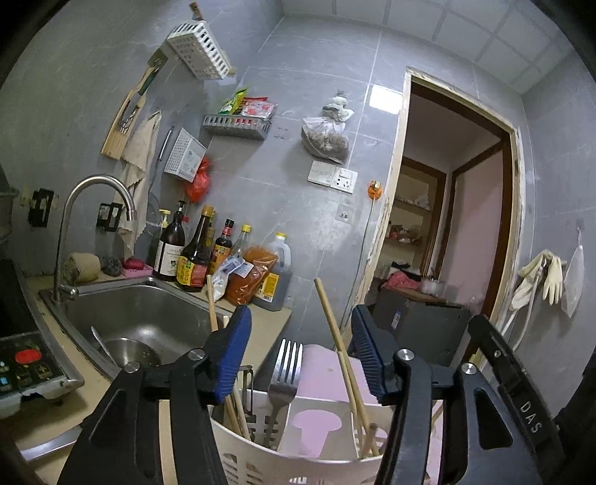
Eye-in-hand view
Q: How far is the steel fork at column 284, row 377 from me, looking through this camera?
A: approximately 0.178 m
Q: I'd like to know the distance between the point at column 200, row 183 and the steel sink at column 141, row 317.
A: approximately 0.510 m
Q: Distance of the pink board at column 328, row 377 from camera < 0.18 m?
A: no
